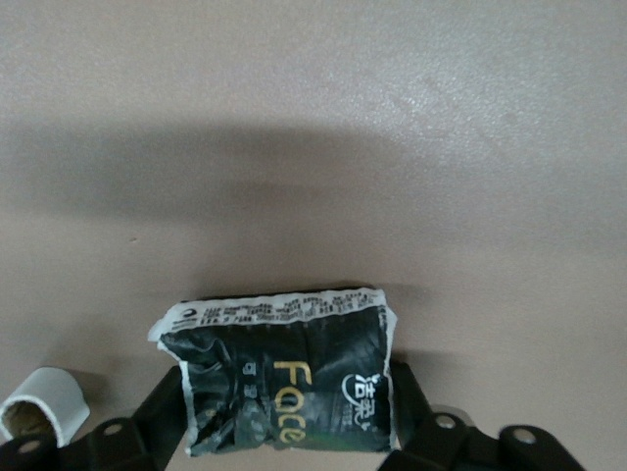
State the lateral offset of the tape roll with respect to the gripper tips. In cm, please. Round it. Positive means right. -9
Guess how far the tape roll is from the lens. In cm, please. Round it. 14
